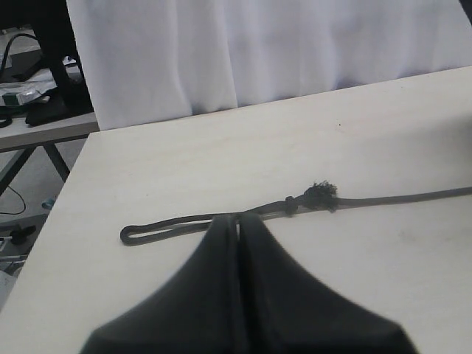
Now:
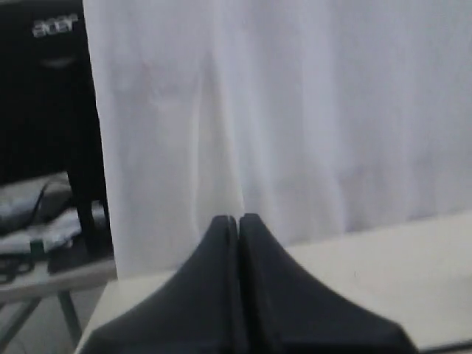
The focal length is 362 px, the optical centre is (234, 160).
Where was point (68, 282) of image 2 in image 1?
[49, 134]
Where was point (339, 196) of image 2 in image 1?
[332, 48]
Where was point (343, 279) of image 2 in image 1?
[327, 130]
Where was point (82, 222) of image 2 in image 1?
[56, 78]
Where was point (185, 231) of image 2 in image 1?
[166, 84]
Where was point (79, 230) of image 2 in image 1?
[53, 85]
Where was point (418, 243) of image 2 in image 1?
[407, 97]
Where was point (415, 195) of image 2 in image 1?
[412, 48]
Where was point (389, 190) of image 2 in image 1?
[386, 42]
